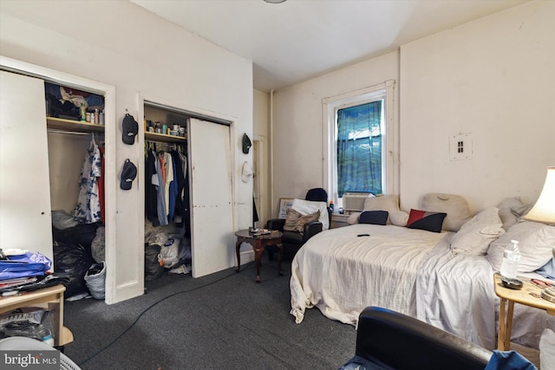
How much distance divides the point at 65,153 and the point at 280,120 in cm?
335

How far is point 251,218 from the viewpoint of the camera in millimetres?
3895

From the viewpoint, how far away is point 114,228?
97.9 inches

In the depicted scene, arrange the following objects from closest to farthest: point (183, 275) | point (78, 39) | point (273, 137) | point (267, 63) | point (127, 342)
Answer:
point (127, 342) < point (78, 39) < point (183, 275) < point (267, 63) < point (273, 137)

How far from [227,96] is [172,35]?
0.95 meters

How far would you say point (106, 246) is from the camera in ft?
8.11

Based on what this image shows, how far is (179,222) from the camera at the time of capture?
339 centimetres

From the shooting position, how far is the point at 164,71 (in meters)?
2.89

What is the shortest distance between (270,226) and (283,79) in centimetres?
260

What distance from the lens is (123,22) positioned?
2570mm

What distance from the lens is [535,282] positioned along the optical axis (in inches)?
55.3

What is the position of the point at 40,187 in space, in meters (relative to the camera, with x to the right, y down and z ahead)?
(-1.98, 0.02, 2.10)

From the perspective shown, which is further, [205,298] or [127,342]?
[205,298]

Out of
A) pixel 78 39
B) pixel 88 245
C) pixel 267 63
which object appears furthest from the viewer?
pixel 267 63

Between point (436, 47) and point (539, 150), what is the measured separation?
5.42ft

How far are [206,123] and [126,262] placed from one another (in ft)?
6.21

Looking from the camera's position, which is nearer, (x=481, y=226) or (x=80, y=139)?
(x=481, y=226)

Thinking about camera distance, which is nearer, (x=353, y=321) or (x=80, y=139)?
(x=353, y=321)

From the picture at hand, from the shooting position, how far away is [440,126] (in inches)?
126

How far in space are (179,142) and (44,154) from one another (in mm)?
1633

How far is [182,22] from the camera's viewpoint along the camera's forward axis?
2953 millimetres

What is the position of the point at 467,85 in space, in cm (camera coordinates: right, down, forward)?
(225, -118, 298)

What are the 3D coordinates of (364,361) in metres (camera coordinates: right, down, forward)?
(0.41, 0.82, 1.17)
